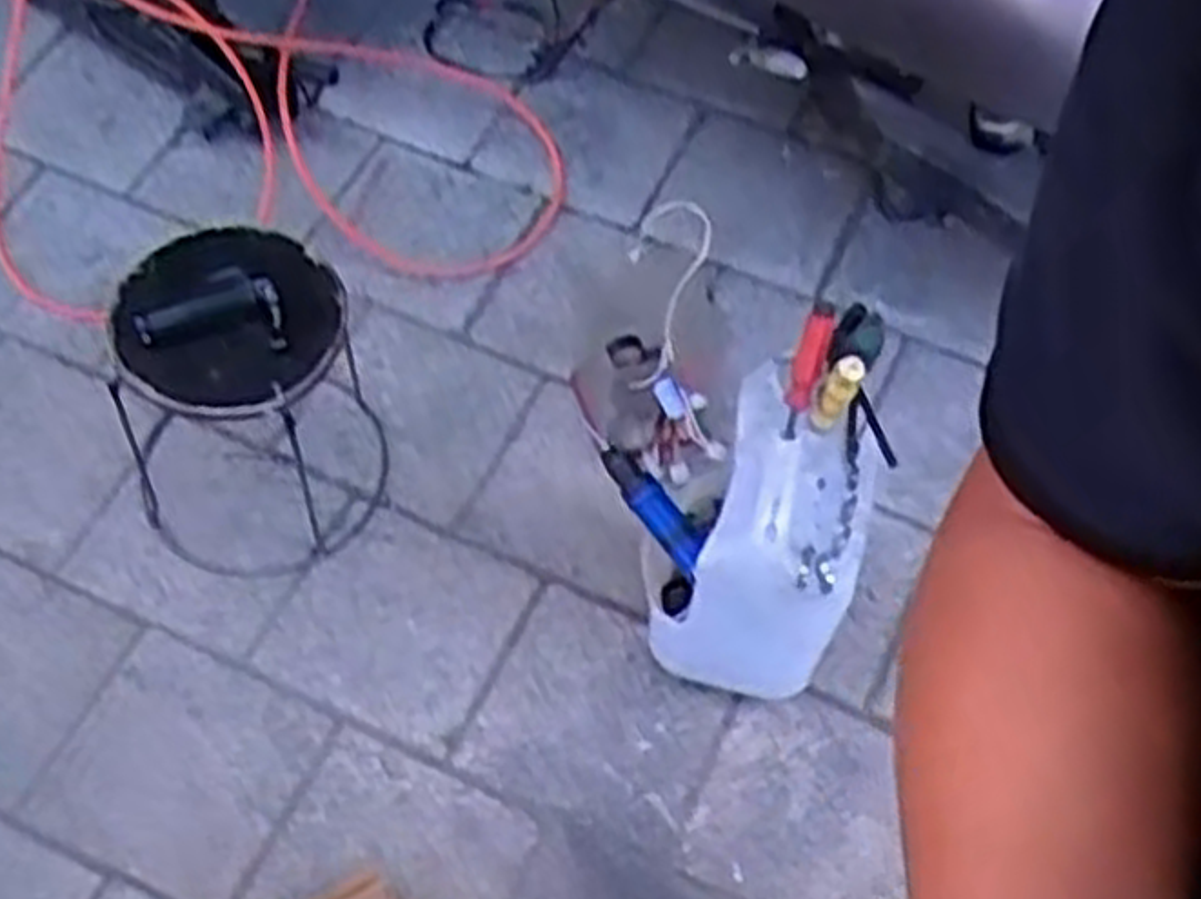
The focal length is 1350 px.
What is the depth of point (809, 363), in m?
1.186
